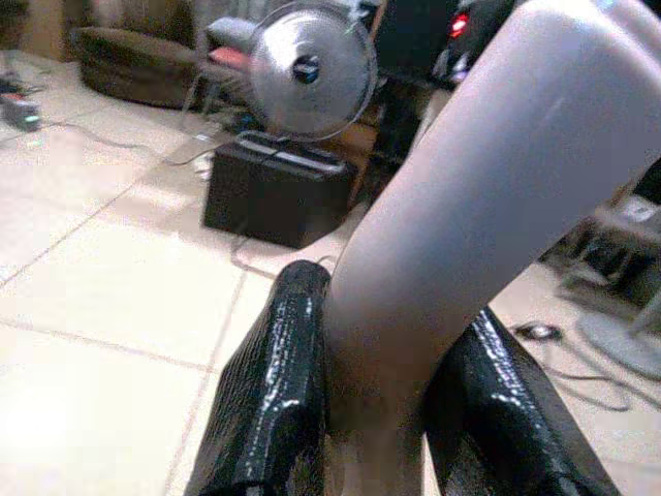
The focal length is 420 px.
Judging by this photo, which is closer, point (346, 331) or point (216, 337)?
point (346, 331)

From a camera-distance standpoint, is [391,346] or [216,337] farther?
[216,337]

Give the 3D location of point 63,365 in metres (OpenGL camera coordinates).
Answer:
(-0.534, -0.243, -0.834)

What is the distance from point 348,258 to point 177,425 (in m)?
0.86

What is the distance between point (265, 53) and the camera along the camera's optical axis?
131.6cm

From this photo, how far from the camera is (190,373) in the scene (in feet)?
2.97

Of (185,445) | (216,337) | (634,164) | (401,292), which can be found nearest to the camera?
(401,292)

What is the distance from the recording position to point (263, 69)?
132.1 centimetres

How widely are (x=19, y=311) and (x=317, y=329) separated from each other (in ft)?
3.57

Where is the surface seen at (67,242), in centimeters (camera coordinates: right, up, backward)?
(-72.5, 0.4, -114.9)

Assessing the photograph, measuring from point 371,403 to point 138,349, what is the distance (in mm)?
972

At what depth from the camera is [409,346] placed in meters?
0.06

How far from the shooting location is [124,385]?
0.84 meters

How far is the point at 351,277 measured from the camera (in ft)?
0.21

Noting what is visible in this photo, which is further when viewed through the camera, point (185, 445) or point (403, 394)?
point (185, 445)

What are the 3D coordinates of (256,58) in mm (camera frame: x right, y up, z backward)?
(-234, 587, -1321)

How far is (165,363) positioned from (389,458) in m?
0.93

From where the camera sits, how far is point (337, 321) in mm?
68

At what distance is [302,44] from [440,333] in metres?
1.41

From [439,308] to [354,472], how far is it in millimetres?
42

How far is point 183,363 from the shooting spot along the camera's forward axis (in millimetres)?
919

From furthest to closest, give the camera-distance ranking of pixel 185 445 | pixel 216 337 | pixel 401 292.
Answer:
1. pixel 216 337
2. pixel 185 445
3. pixel 401 292

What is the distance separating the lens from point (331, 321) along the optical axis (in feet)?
0.23
